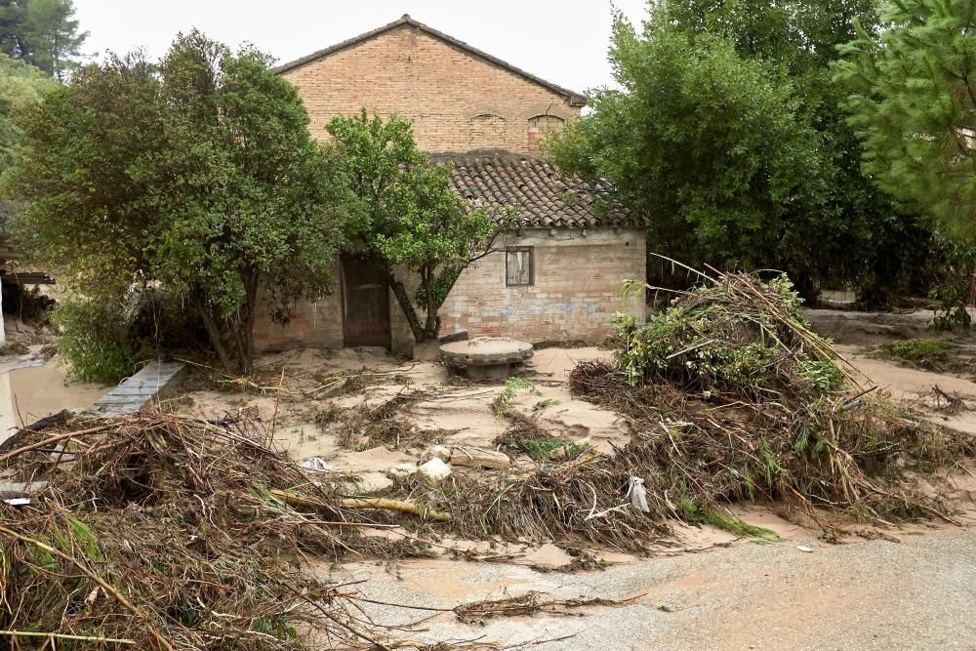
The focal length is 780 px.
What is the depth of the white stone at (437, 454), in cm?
894.5
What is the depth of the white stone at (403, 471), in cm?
850.0
